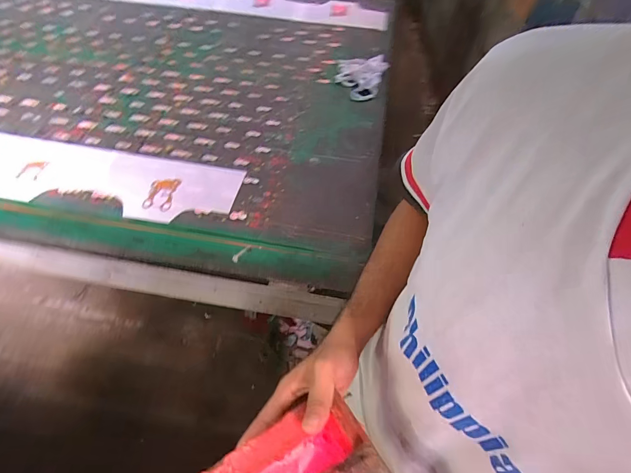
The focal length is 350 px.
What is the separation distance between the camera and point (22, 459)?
1.302 meters

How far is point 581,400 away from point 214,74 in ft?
3.658

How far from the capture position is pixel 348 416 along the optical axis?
35.3 centimetres

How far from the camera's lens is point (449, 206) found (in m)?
0.256

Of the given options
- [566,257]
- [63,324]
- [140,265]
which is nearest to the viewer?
[566,257]

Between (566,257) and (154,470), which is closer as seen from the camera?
(566,257)

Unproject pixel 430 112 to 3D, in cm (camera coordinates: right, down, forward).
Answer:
(86.0, -92.1, 260.3)

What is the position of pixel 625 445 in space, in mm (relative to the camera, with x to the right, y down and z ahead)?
(157, 106, 177)

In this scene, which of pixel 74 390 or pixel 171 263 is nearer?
pixel 171 263

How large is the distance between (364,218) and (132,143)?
59.6 cm

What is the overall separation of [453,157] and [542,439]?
0.192 metres

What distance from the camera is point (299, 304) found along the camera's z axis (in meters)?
0.638

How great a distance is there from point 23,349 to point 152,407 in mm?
657

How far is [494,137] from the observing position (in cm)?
21.9

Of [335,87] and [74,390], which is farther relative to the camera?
[74,390]

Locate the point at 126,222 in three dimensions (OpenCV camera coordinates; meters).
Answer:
(-0.393, -0.029, 0.725)

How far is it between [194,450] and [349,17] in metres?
1.828

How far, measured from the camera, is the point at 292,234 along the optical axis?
709mm

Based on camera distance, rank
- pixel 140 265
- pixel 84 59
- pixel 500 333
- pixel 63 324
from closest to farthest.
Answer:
pixel 500 333
pixel 140 265
pixel 84 59
pixel 63 324

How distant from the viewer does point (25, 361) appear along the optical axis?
1.498m

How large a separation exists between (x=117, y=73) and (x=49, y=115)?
238 millimetres

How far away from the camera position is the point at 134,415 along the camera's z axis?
1.447 m

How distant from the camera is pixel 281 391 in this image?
384 mm
